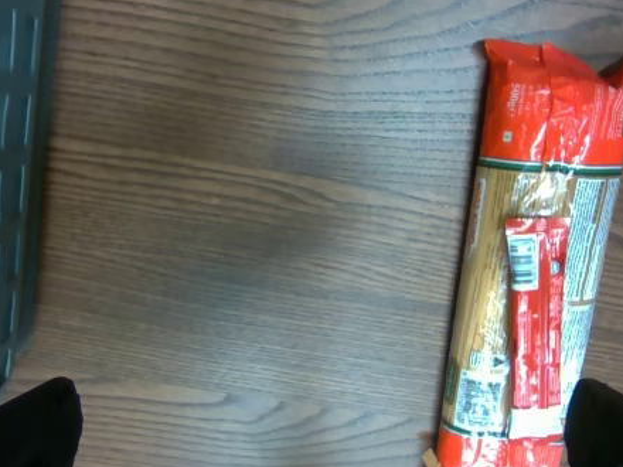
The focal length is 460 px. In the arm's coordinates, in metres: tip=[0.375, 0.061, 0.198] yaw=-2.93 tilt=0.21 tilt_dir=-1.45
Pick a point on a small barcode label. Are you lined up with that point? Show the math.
Small barcode label: pixel (523, 242)
Spot straight below the gripper: (309, 216)
Gap right in the picture ~ 0.120 m
Gap up in the picture ~ -0.005 m
Picture right, in the arm's axes = (cos(yaw), sin(yaw)) = (cos(-2.93), sin(-2.93)) = (-0.978, -0.210)
Picture up, in the arm's axes = (-sin(yaw), cos(yaw)) = (0.210, -0.978)
Move = gap right * picture right + gap up * picture up = 0.120 * (-0.978, -0.210) + (-0.005) * (0.210, -0.978) = (-0.118, -0.020) m
New position = tip + move = (0.375, 0.061) + (-0.118, -0.020) = (0.257, 0.041) m
Distance to move = sqrt((-0.118)**2 + (-0.020)**2) = 0.120 m
Lined up (within 0.02 m)? 0.120 >= 0.02, so no
